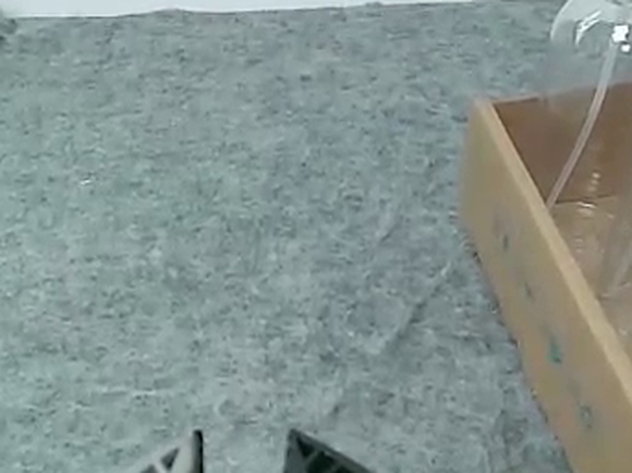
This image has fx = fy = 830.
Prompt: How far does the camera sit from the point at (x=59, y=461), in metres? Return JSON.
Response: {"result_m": 0.26}

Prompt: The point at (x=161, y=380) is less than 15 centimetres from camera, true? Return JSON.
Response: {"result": false}

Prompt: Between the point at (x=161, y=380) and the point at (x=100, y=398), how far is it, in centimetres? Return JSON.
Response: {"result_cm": 2}

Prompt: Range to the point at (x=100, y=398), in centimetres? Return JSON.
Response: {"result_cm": 27}

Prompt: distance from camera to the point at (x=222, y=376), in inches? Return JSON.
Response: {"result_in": 11}

